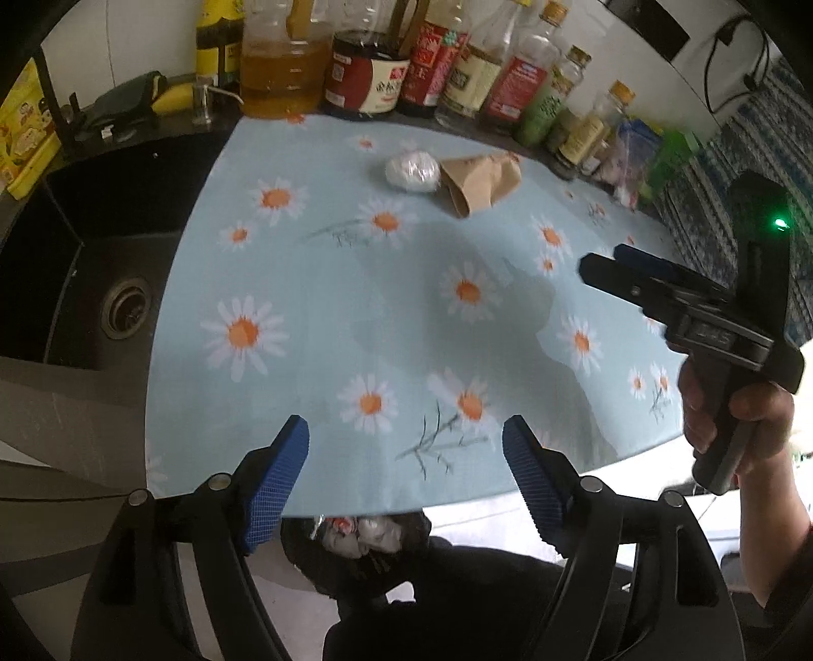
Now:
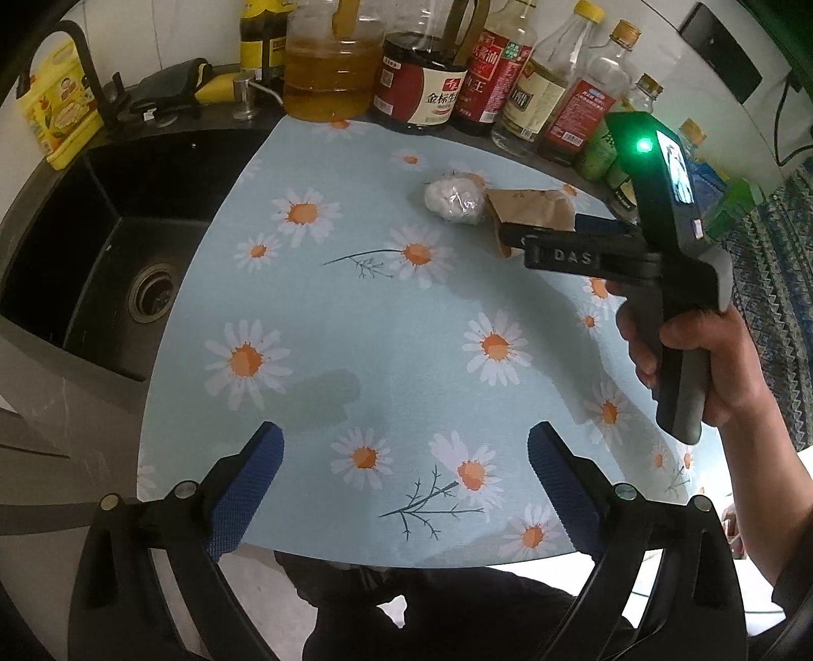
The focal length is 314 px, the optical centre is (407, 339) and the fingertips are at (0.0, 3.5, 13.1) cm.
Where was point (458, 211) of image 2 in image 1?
[417, 181]
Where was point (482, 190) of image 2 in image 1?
[437, 161]
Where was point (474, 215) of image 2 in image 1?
[432, 183]
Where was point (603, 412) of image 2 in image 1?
[576, 341]
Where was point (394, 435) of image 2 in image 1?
[393, 378]
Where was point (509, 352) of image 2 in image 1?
[482, 295]
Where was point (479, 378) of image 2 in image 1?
[460, 319]
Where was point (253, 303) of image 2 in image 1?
[241, 282]
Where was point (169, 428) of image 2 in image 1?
[175, 411]
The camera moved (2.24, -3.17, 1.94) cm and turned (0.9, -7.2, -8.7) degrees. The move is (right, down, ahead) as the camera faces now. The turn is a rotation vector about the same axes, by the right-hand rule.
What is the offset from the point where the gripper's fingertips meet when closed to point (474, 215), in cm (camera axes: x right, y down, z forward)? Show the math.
Same point in image 1: (432, 183)
Lens distortion: too large to triangulate
Depth ≈ 24.7 cm
Right of the camera ≈ 5.6 cm
Down from the camera ≈ -10.5 cm
Offset = (right, down, depth) - fingertips = (5.6, -10.5, 24.7) - (0.0, 3.5, 13.1) = (5.6, -14.0, 11.6) cm
If I closed now, would that point be between the fingertips? no
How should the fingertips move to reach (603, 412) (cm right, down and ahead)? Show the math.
Same point in image 1: (576, 341)
Lens distortion: too large to triangulate
Depth ≈ 24.1 cm
Right of the camera ≈ 17.8 cm
Down from the camera ≈ 6.6 cm
Offset = (right, down, depth) - fingertips = (17.8, 6.6, 24.1) - (0.0, 3.5, 13.1) = (17.8, 3.1, 11.0) cm
If I closed now, would that point be between the fingertips? no
